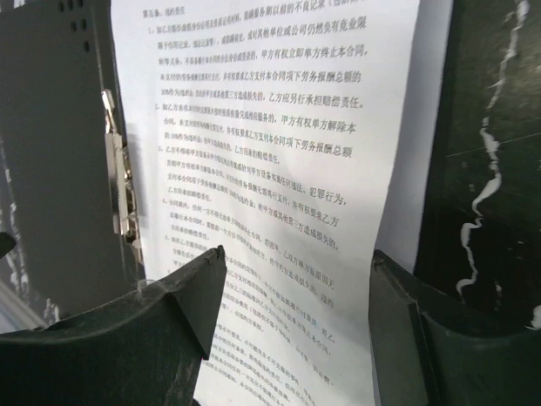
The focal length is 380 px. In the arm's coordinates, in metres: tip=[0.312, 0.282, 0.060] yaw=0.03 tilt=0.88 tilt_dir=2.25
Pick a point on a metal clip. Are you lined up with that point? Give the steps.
Metal clip: pixel (117, 152)
Where the gripper would land, going straight down: (338, 237)
Error right in the image: about -0.176 m
Error up in the image: about 0.035 m
Image right, in the arm's axes = (cos(yaw), sin(yaw)) = (cos(0.03), sin(0.03)) = (1.000, 0.030)
Image up, in the arm's axes = (-sin(yaw), cos(yaw)) = (-0.030, 1.000)
Move = error right * image right + error up * image up = -0.176 * (1.000, 0.030) + 0.035 * (-0.030, 1.000) = (-0.177, 0.030) m
New position = tip + move = (0.312, 0.282) + (-0.177, 0.030) = (0.135, 0.312) m
Distance to move = sqrt((-0.177)^2 + 0.030^2) = 0.180 m
Lined up (within 0.02 m)? 0.180 >= 0.02, so no
